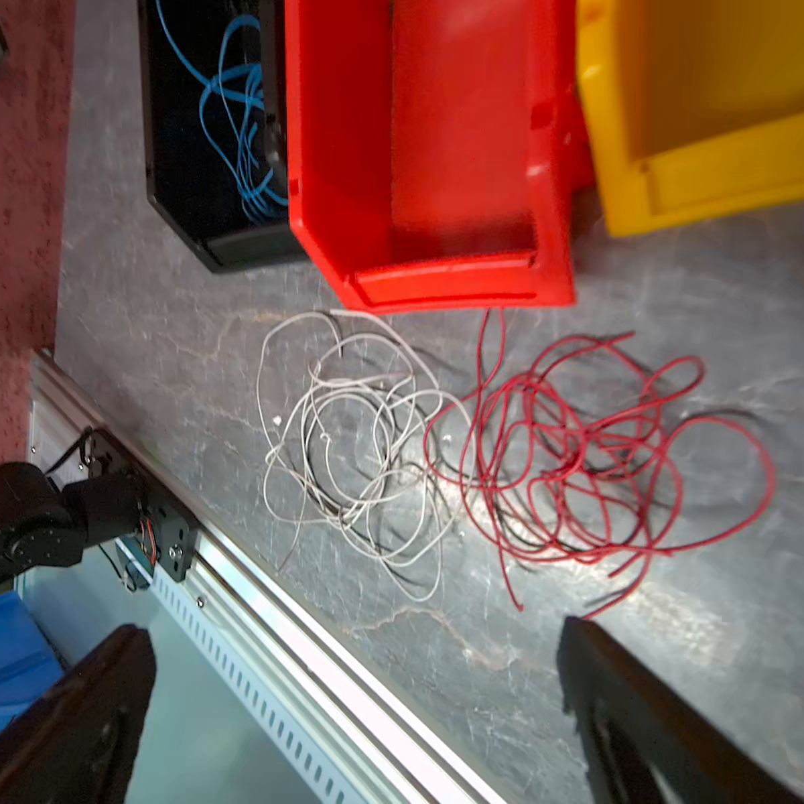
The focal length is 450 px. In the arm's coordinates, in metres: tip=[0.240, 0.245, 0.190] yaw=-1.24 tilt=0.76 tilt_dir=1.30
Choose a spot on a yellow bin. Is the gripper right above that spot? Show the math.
Yellow bin: pixel (752, 104)
Spot straight below the gripper: (562, 484)
Error right in the picture ≈ 0.065 m
Error up in the picture ≈ 0.150 m
Picture right, in the arm's axes = (cos(yaw), sin(yaw)) = (cos(-1.24), sin(-1.24)) = (0.325, -0.946)
Picture up, in the arm's axes = (-sin(yaw), cos(yaw)) = (0.946, 0.325)
Move = error right × picture right + error up × picture up = 0.065 × (0.325, -0.946) + 0.150 × (0.946, 0.325) = (0.163, -0.013) m
Goal = tip + move = (0.240, 0.245) + (0.163, -0.013) = (0.403, 0.232) m
Distance to move = √(0.163² + (-0.013)²) = 0.164 m
Lined up (within 0.02 m)? 0.164 ≥ 0.02, so no
